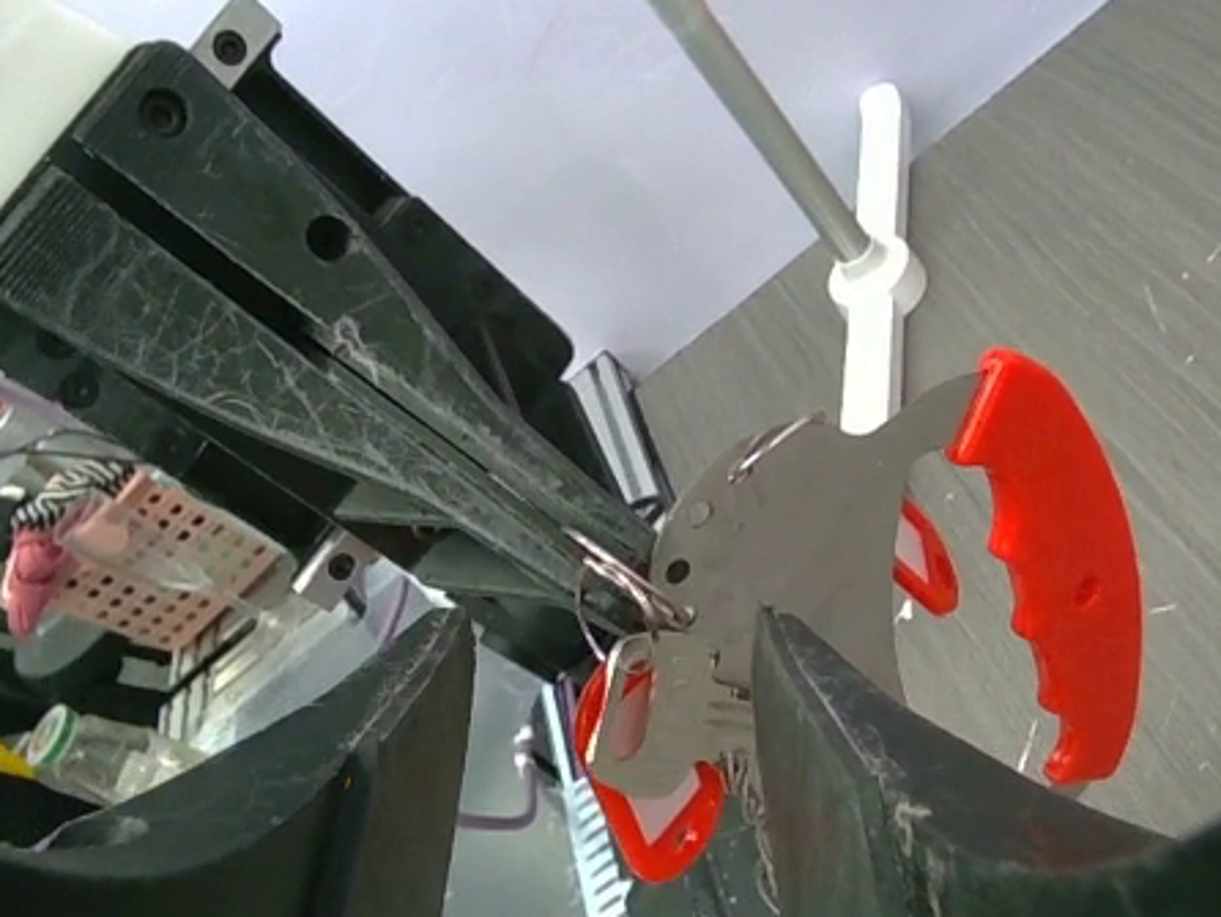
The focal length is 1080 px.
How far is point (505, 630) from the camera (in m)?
0.550
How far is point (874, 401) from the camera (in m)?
0.630
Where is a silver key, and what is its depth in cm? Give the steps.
Position in the image: (674, 726)
Opposite edges: (590, 751), (712, 678)
Apparent size = sqrt((712 - 590)**2 + (751 - 678)**2) = 142 px
Physical size ~ 2.1 cm
Depth = focal length * physical size / apparent size = 1080 * 2.1 / 142 = 16.0 cm
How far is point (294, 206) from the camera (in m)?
0.174
